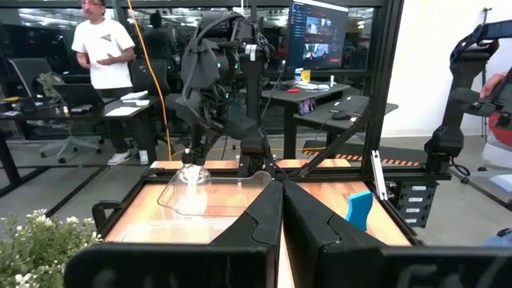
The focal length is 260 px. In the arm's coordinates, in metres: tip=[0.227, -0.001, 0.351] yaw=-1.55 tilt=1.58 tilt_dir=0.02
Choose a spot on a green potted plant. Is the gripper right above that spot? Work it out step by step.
Green potted plant: pixel (40, 244)
Spot straight below the gripper: below the picture
Gap right in the picture: about -0.283 m
Gap up in the picture: about 0.166 m
Picture right, in the arm's axes = (cos(yaw), sin(yaw)) = (cos(-1.55), sin(-1.55)) = (0.021, -1.000)
Picture up, in the arm's axes = (-sin(yaw), cos(yaw)) = (1.000, 0.021)
Move = gap right * picture right + gap up * picture up = -0.283 * (0.021, -1.000) + 0.166 * (1.000, 0.021) = (0.160, 0.286) m
Goal = tip + move = (0.227, -0.001) + (0.160, 0.286) = (0.387, 0.285) m
Length of the move = sqrt(0.160^2 + 0.286^2) = 0.328 m
Lined up (within 0.02 m)? 0.328 >= 0.02, so no
